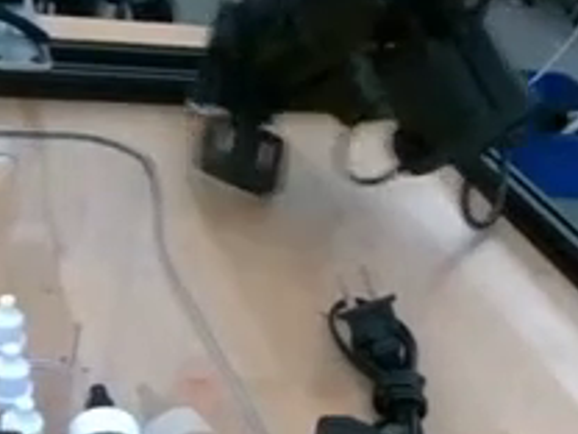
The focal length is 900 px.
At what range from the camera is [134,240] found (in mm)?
483

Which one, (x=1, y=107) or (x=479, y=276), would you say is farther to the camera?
(x=1, y=107)

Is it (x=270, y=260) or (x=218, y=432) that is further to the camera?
(x=270, y=260)

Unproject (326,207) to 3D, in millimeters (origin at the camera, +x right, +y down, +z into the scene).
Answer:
(20, -5, 573)

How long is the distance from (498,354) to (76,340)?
21.1cm

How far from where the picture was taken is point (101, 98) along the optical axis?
0.637 metres

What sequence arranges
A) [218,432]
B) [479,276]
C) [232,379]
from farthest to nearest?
[479,276] → [232,379] → [218,432]

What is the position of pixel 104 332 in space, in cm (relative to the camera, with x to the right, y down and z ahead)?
(-8.5, 5.3, 40.6)

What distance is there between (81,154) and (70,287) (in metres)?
0.151

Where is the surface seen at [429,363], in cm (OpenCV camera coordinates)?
(6.5, 7.0, 45.0)

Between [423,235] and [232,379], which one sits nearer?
[232,379]

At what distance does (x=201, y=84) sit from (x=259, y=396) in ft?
0.840

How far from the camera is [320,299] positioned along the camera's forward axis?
18.79 inches

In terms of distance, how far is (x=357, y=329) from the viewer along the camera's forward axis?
0.431 meters

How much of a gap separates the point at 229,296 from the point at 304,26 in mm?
160

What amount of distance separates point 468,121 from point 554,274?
0.378 feet

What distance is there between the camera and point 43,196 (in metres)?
0.503

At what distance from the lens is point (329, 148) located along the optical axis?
2.141 ft

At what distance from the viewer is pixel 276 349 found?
43.0cm

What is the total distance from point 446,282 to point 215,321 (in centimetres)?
14.7

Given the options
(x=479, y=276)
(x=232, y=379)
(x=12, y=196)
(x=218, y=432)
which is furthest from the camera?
(x=479, y=276)

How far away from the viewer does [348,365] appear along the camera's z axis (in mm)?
431

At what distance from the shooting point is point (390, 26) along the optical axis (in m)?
0.504
